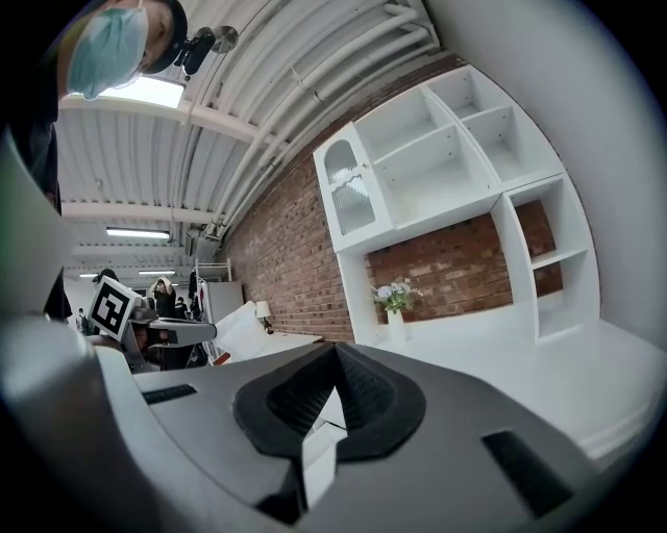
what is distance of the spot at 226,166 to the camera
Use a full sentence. The camera sees the spot at 226,166 at a depth of 162 cm.
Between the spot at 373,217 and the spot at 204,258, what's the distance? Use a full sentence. The spot at 373,217 and the spot at 204,258 are 472 cm apart.
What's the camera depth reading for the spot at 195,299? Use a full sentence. The camera sees the spot at 195,299 at a depth of 208 cm.
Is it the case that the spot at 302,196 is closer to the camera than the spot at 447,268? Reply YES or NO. NO.
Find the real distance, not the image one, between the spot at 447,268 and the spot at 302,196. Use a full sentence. Going straight from the spot at 447,268 to the spot at 302,196 covers 127 cm.
